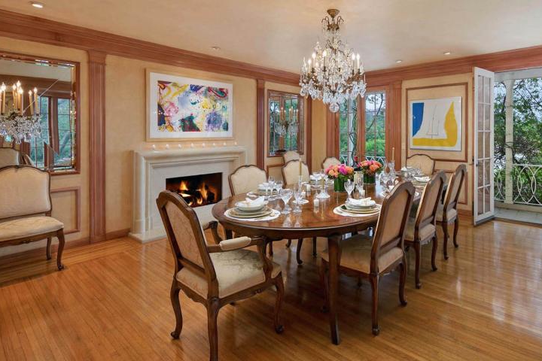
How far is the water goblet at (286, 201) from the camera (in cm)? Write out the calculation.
Endpoints: (286, 188), (286, 214)
Real size ≈ 18.7 cm
Size in the image = 214 − 188 = 26 px
Focal length ≈ 360 px
Distance from the camera = focal length × real size ÷ size in the image = 360 × 18.7 ÷ 26 = 258.9 cm
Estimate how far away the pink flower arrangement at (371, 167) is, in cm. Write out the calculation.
Endpoints: (358, 167), (383, 165)
Real size ≈ 24.2 cm
Size in the image = √((383 − 358)² + (167 − 165)²) = 25 px
Distance from the camera = focal length × real size ÷ size in the image = 360 × 24.2 ÷ 25 = 348.5 cm
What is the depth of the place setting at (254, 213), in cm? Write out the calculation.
Endpoints: (224, 214), (279, 212)
Real size ≈ 37.7 cm
Size in the image = √((279 − 224)² + (214 − 212)²) = 55 px
Distance from the camera = focal length × real size ÷ size in the image = 360 × 37.7 ÷ 55 = 246.8 cm
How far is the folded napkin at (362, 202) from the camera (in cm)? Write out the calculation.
Endpoints: (346, 202), (375, 201)
Real size ≈ 21.2 cm
Size in the image = √((375 − 346)² + (202 − 201)²) = 29 px
Distance from the camera = focal length × real size ÷ size in the image = 360 × 21.2 ÷ 29 = 263.2 cm
